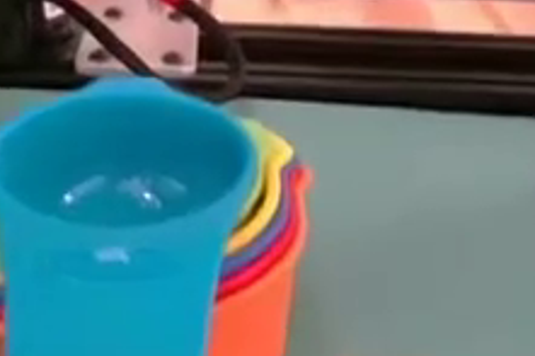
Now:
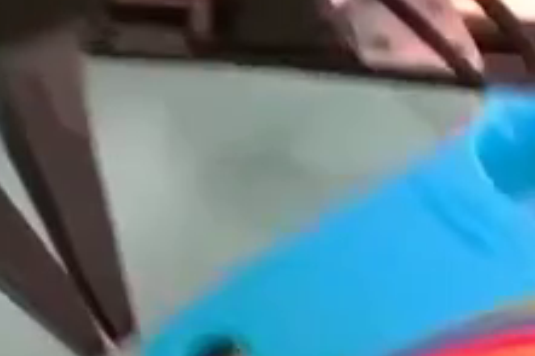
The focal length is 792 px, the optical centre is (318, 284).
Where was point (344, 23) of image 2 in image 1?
[61, 38]
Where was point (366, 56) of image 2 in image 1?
[81, 69]
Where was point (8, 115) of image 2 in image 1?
out of view
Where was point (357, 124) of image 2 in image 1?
hidden
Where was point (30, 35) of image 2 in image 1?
out of view
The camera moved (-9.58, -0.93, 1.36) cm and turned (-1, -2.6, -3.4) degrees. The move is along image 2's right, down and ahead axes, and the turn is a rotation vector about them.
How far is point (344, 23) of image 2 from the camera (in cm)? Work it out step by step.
Match in image 1: (61, 38)
Lens distortion: small
Corrected for the turn = (61, 38) rotated by (1, 2.6, 3.4) degrees = (114, 12)
Shift in x = 114 - 344 = -230 px
Pixels from centre = 114 - 318 = -204 px
Depth = (focal length * move right - pixels from centre * move ahead) / shift = (792 * (-9.58) - (-204) * 1.36) / (-230) = (-7587.36 - (-277.44)) / (-230) = -7309.92 / (-230) = 31.8 cm
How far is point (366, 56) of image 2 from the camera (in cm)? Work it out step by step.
Match in image 1: (81, 69)
Lens distortion: small
Corrected for the turn = (81, 69) rotated by (1, 2.6, 3.4) degrees = (132, 44)
Shift in x = 132 - 366 = -234 px
Pixels from centre = 132 - 318 = -186 px
Depth = (focal length * move right - pixels from centre * move ahead) / shift = (792 * (-9.58) - (-186) * 1.36) / (-234) = (-7587.36 - (-252.96)) / (-234) = -7334.4 / (-234) = 31.3 cm
